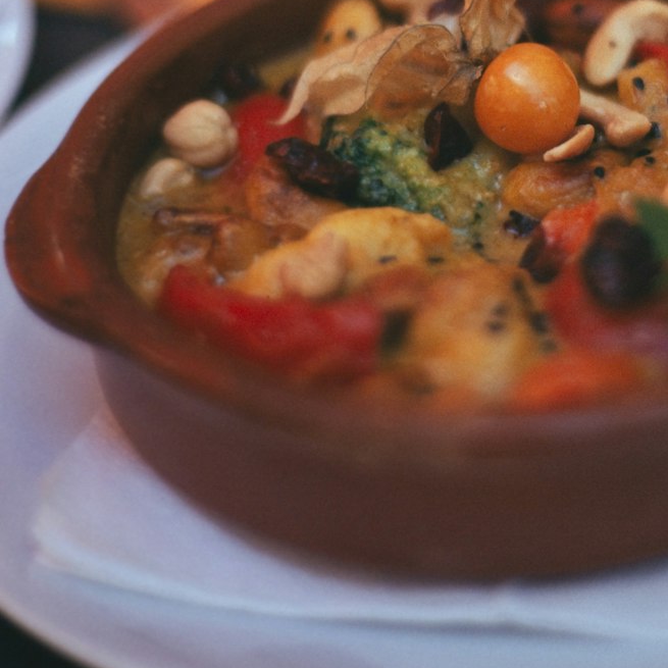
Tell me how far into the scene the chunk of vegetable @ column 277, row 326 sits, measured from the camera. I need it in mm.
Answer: 400
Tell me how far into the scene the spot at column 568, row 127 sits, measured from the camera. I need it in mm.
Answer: 444
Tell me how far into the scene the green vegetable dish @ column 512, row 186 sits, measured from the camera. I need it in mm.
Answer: 446
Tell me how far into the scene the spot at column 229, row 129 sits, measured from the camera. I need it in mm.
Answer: 465
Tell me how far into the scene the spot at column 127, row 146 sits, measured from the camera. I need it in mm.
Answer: 461
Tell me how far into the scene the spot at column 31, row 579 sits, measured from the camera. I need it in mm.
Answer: 398
